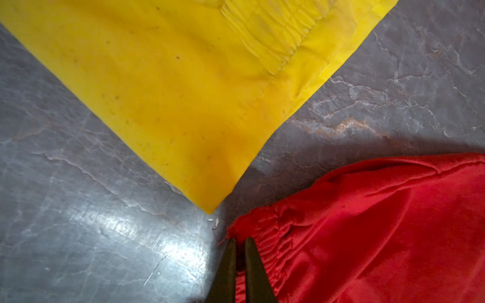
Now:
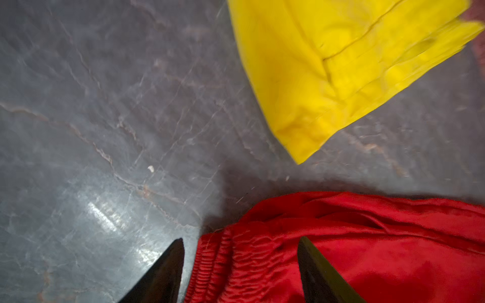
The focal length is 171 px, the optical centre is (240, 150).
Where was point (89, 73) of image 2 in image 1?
out of view
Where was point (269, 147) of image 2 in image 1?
[171, 190]
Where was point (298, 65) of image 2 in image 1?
[162, 44]
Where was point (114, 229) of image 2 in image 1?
out of view
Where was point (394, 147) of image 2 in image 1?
[385, 112]
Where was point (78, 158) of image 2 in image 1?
out of view
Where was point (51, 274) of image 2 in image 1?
out of view
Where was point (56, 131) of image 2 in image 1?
out of view
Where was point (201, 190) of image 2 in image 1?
[78, 290]
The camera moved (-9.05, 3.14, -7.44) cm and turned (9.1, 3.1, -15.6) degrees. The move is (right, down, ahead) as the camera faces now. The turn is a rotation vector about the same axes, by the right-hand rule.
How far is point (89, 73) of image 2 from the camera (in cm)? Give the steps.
Same point in image 1: out of view, so can't triangulate
Estimated depth ≈ 13.8 cm
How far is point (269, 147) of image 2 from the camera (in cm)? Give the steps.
Same point in image 1: (171, 190)
Lens distortion: small
With the camera's turn undone = (171, 190) rotated by (-9.1, -3.1, 15.6) degrees = (144, 198)
Shift in x = 144 − 269 = -125 px
Pixels from centre = 144 − 240 = -96 px
Depth = (focal length × move right − pixels from centre × move ahead) / shift = (171 × (-9.05) − (-96) × (-7.44)) / (-125) = (-1547.55 − 714.24) / (-125) = -2261.79 / (-125) = 18.1 cm
